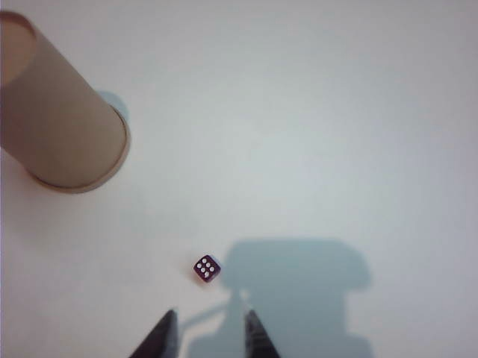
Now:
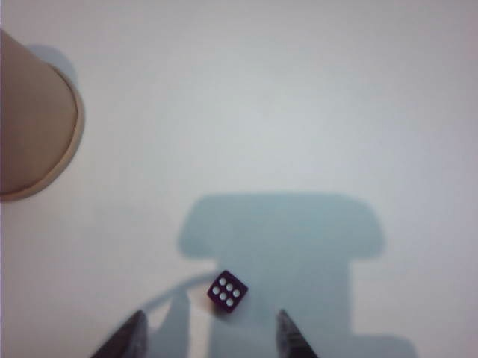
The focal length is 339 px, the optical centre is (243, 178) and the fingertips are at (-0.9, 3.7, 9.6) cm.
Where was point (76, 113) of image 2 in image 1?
[125, 140]
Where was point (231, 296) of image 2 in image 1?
[208, 270]
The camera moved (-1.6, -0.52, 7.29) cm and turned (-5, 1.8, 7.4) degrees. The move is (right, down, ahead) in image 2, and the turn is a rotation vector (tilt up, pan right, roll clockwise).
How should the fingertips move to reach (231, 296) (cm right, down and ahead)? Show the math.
Match in image 1: (208, 270)
Lens distortion: small
With the camera's turn undone = (208, 270) rotated by (5, -1.8, -7.4) degrees = (208, 244)
Shift in y = 244 - 296 = -52 px
Pixels from centre = 244 - 178 = 66 px
Depth = (focal length × move down - pixels from centre × move ahead) / shift = (339 × (-0.52) - 66 × 7.29) / (-52) = (-176.28 - 481.14) / (-52) = -657.42 / (-52) = 12.6 cm
Right of the camera = (x - centre x) × depth / focal length = (231 - 243) × 12.6 / 339 = -0.4 cm
Down from the camera = (y - centre y) × depth / focal length = (296 - 178) × 12.6 / 339 = 4.4 cm
From the fingertips = (right, down, depth) - fingertips = (-0.4, 4.4, 12.6) - (-0.9, 3.7, 9.6) = (0.5, 0.7, 3.0) cm
Is that point where the fingertips would close? no
